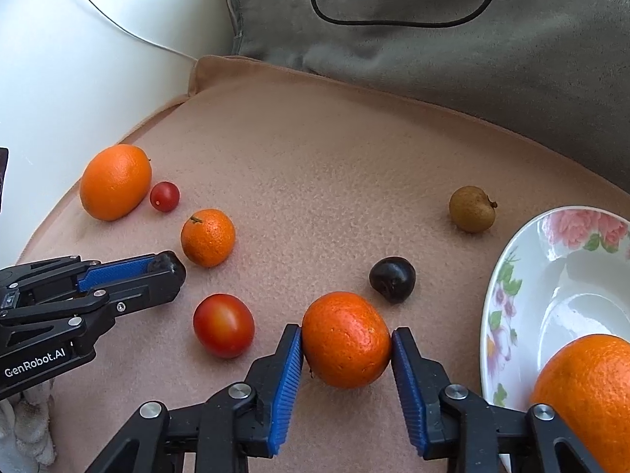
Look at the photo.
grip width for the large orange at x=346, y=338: 3.4 centimetres
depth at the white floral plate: 14.1 centimetres
